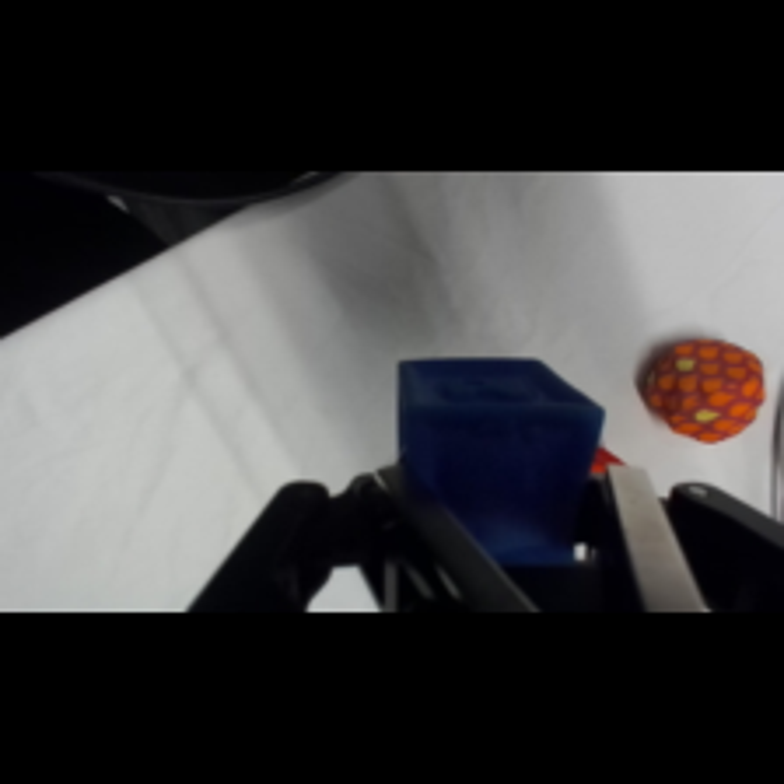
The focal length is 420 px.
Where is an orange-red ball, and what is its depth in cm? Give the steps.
Pixel: (701, 386)
Opposite edges: (683, 432), (717, 340)
Size in pixels = √((717 - 683)² + (432 - 340)²) = 98 px
Actual size ≈ 6.7 cm
Distance = focal length · actual size / size in pixels = 420 · 6.7 / 98 = 28.7 cm
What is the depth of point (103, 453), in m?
0.338
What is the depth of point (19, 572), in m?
0.362
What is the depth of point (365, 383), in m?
0.326
